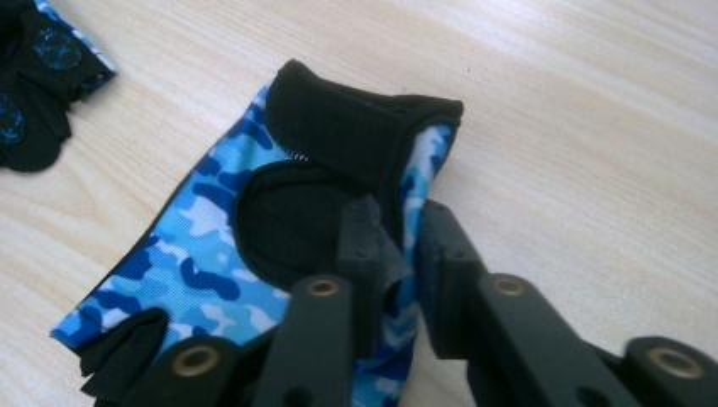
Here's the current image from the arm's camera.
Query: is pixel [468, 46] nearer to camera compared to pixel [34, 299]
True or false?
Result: False
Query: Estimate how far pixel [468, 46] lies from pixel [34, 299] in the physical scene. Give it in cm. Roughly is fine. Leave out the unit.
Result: 17
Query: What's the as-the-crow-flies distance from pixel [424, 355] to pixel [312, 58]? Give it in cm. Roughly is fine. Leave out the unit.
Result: 11
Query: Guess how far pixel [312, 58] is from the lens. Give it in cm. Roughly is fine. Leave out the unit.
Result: 14
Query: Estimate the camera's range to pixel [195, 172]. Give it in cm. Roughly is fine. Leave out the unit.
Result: 12
